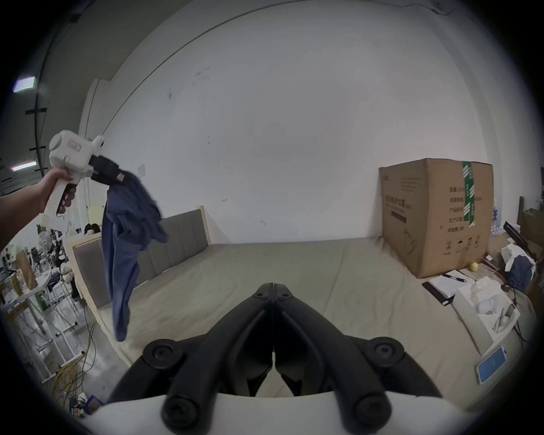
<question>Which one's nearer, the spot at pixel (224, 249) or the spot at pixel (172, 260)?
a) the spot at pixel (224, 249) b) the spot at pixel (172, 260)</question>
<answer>b</answer>
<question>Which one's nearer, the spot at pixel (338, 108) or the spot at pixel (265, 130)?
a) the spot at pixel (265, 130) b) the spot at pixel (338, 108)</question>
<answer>b</answer>
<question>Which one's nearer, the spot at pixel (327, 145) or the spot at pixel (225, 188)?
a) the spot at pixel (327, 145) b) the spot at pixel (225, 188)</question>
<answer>a</answer>
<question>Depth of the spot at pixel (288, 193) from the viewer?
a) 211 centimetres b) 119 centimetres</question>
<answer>b</answer>
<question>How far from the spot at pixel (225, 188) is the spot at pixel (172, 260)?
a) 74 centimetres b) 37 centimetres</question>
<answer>a</answer>
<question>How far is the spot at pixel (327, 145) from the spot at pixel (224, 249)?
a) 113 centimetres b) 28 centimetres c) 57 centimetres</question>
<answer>a</answer>
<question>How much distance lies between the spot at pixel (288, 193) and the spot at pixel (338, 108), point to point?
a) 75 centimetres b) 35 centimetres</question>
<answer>a</answer>
